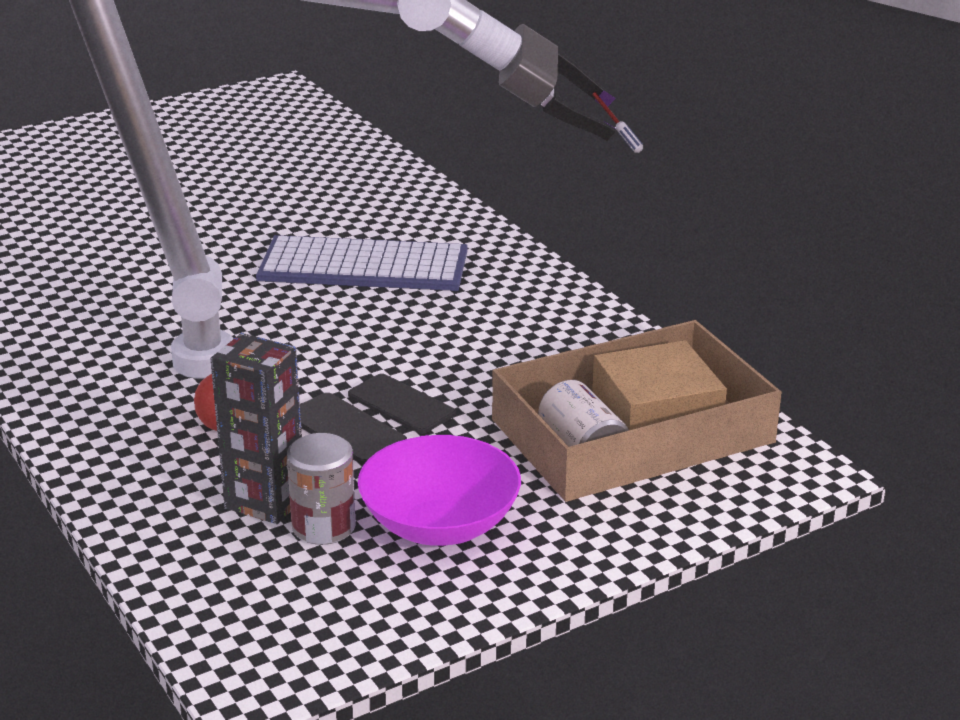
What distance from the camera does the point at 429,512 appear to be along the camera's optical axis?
192.4 centimetres

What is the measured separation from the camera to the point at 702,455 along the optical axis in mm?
2014

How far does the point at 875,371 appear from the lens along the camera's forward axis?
11.389ft

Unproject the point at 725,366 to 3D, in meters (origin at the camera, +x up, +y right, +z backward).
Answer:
(-0.008, 0.319, -2.124)

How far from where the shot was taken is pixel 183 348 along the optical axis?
218.9 centimetres

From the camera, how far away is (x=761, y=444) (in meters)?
2.051

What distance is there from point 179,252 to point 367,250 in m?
0.431

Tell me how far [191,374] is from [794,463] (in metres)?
0.798

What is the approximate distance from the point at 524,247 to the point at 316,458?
0.790 meters

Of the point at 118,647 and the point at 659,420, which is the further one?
the point at 118,647

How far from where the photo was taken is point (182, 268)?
2.119 m

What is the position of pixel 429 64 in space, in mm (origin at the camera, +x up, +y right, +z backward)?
(909, -155, -5034)

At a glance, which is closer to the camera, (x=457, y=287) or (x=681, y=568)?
(x=681, y=568)

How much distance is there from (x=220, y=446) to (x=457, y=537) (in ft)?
0.980

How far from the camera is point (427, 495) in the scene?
1.950 metres

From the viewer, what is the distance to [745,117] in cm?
467.5

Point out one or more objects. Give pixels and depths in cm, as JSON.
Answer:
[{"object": "box", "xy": [655, 383], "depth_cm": 203.5}, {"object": "phone", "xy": [347, 425], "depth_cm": 207.7}]

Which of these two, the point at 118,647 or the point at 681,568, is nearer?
the point at 681,568
